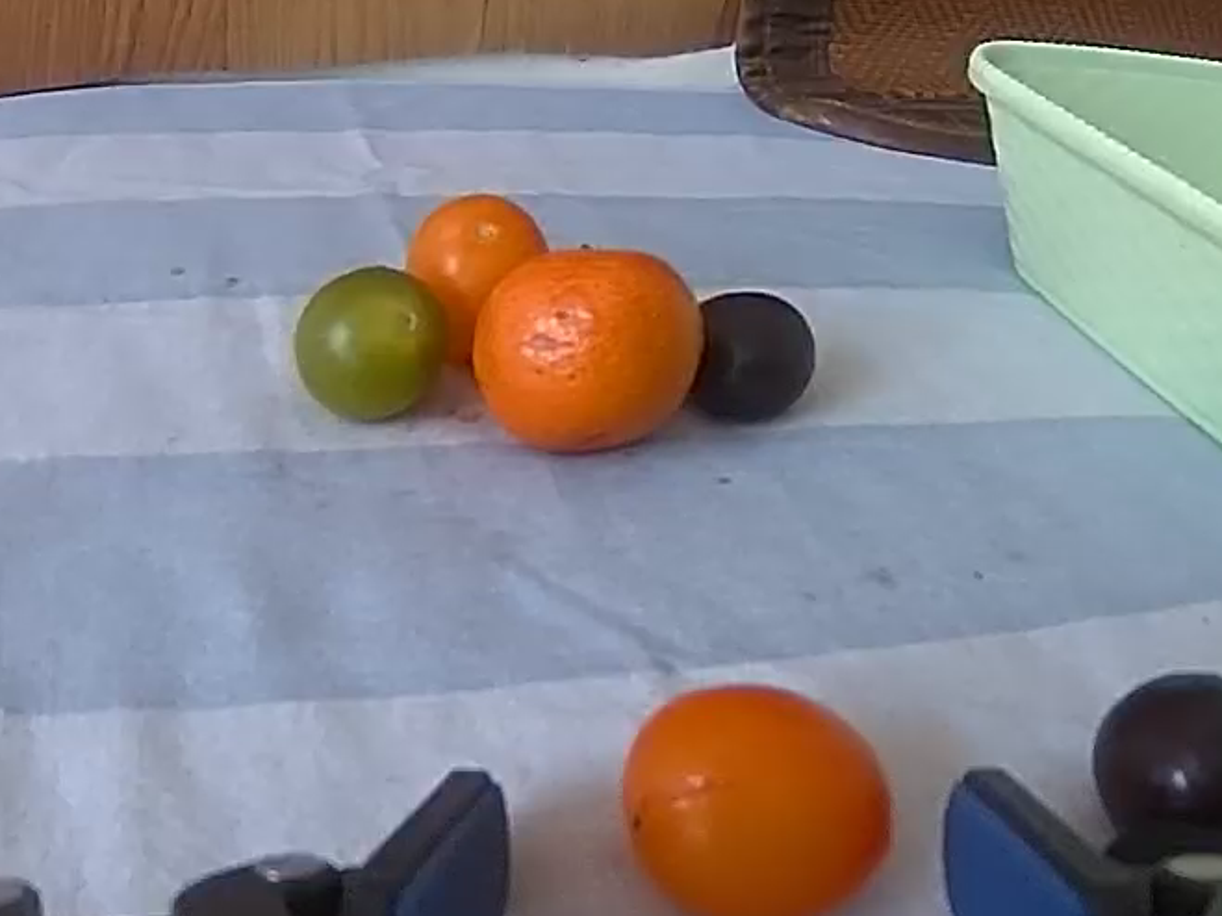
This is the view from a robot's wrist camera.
A robot computes the horizontal offset from the orange fruit at pixel (759, 809) to the small orange at pixel (470, 240) in image pixels, with x increasing rightward. Is that offset positive or negative?
negative
If this photo were cropped to just its right half, would most of the green fruit at pixel (366, 340) survive the crop?
no
Measuring how far the small orange at pixel (470, 240) is from the orange fruit at pixel (759, 809), with the tape's end hooked on the orange fruit at pixel (759, 809), which way does the tape run across the photo: left or right?
left
Moving straight at a fixed speed, which of the small orange at pixel (470, 240) or the orange fruit at pixel (759, 809) would take the camera more seconds to touch?
the small orange
Placing a thin print of this photo face down on a lightbox and looking down through the paper, which side would the pale green tray at pixel (1200, 214) appear on: right or left?
left
Does dragging the green fruit at pixel (366, 340) rightward take it away from the middle of the image?
no
